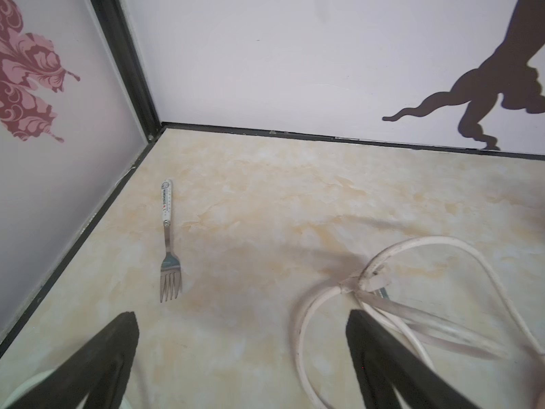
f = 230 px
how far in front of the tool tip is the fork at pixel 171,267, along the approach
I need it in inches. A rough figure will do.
6
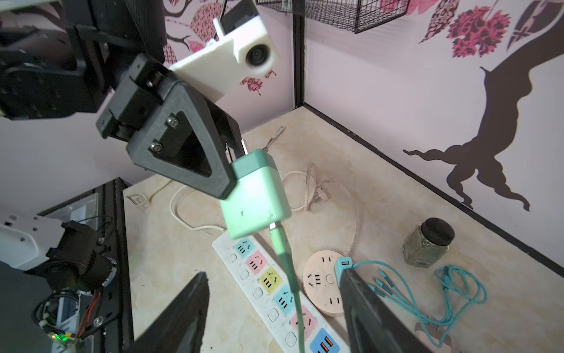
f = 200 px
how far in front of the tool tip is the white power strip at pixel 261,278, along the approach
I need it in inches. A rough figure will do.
7
